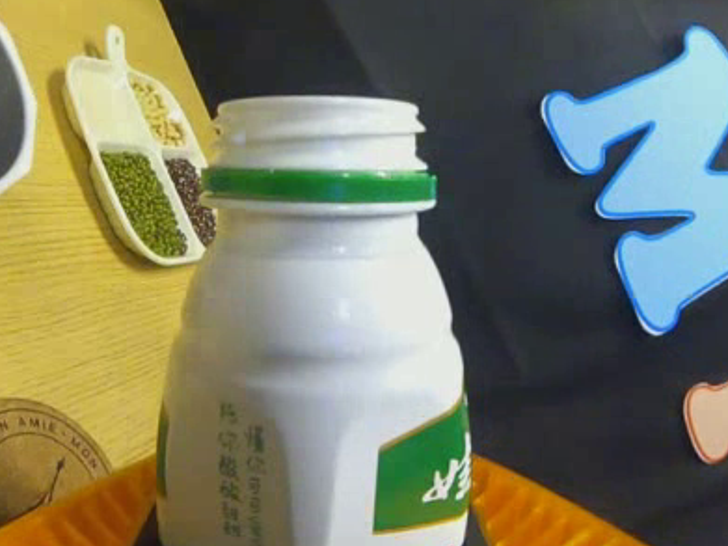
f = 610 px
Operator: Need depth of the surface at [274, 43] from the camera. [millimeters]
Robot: 696 mm
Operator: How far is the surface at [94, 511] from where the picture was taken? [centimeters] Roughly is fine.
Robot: 11 cm
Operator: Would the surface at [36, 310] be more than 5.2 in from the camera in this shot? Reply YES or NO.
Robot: YES
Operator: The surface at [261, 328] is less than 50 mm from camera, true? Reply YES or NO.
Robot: NO
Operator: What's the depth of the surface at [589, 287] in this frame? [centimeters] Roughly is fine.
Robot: 72 cm
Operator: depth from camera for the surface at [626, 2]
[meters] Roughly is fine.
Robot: 0.65 m
